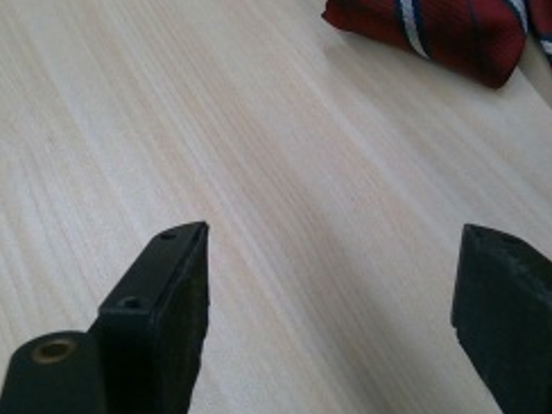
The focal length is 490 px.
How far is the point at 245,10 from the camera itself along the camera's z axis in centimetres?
19.2

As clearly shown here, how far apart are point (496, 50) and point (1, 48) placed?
19.2cm

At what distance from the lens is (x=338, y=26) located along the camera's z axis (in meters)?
0.172

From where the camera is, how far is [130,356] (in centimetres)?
6.9

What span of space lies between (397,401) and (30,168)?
155 mm

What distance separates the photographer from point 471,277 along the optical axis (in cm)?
9.3

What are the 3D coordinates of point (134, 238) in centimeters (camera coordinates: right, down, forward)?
(-4.9, 1.1, 17.3)

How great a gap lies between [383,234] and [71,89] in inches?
5.23

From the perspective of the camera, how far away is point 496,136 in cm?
16.2

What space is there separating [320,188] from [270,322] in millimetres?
47

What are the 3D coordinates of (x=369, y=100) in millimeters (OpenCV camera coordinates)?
(33, -37, 173)

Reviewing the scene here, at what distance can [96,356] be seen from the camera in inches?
2.56

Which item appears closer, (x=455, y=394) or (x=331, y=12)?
(x=455, y=394)

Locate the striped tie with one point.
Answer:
[539, 19]

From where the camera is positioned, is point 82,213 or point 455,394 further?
point 82,213

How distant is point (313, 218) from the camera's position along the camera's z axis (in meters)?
0.165

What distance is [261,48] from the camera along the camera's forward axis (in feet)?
0.611

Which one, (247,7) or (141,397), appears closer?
(141,397)
